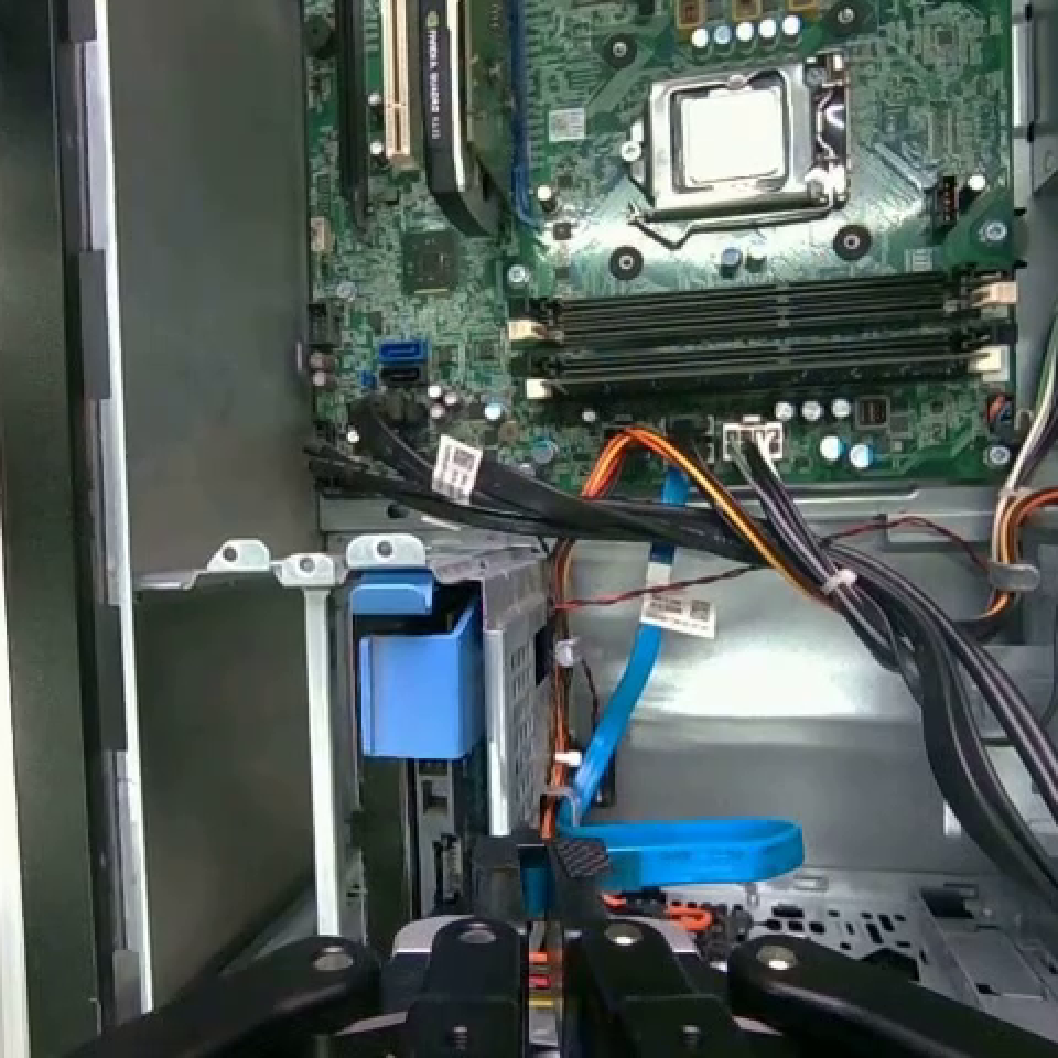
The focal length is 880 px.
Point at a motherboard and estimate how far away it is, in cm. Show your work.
Position in the image: (713, 221)
Endpoints: (311, 244), (1017, 244)
Apparent span = 1017 - 311 = 706 px
Real span ≈ 24.6 cm
Distance = focal length · real span / apparent span = 880 · 24.6 / 706 = 30.7 cm
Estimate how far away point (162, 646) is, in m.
0.240
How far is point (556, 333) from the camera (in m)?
0.309
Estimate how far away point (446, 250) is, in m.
0.327
